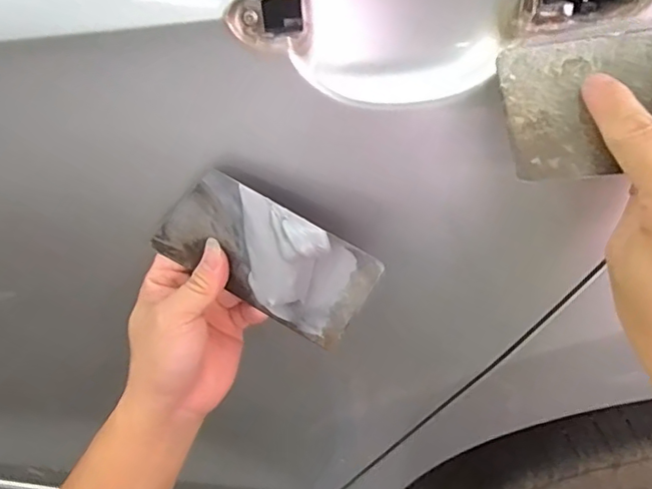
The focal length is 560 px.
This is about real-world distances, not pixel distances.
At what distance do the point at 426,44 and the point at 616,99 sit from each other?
0.093 meters

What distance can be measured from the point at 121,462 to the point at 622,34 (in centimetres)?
35.0

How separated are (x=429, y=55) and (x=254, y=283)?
16.0 cm

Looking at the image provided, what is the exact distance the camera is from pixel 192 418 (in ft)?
1.159

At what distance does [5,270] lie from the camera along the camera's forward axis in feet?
3.558

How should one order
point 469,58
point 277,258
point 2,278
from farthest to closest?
point 2,278 > point 277,258 > point 469,58

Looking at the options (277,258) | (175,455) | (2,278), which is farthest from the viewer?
(2,278)

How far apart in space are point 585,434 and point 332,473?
22.3 centimetres

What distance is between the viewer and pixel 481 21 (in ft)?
0.891

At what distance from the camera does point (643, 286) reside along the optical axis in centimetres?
21.4

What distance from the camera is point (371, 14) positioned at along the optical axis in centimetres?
27.7

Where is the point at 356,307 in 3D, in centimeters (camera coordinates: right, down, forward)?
(1.7, 3.6, 32.4)

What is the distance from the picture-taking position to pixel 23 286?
1.144m

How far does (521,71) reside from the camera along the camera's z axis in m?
0.264

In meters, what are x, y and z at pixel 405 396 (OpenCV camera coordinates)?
(0.058, 0.112, 0.420)

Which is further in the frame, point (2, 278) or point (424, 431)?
point (2, 278)

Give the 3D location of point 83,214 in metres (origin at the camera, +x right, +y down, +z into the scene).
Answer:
(-0.506, -0.061, 1.137)

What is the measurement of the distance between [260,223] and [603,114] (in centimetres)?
17.4

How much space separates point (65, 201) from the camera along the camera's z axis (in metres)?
1.092

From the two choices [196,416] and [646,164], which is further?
[196,416]

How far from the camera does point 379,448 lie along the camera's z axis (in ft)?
1.562

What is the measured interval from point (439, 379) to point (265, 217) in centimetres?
18.3

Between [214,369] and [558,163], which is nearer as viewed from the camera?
[558,163]
